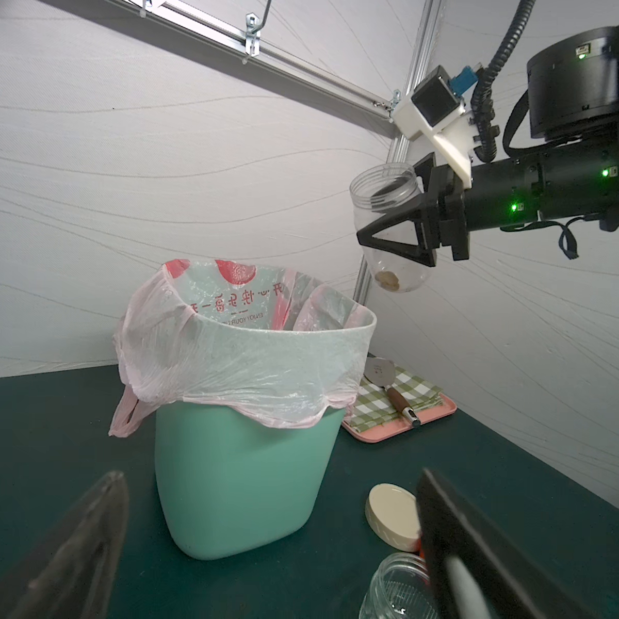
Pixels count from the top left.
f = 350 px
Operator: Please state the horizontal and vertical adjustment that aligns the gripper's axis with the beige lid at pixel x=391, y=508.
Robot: 6.2 inches to the right, 13.5 inches down
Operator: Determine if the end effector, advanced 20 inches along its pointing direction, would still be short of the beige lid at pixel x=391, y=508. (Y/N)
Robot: N
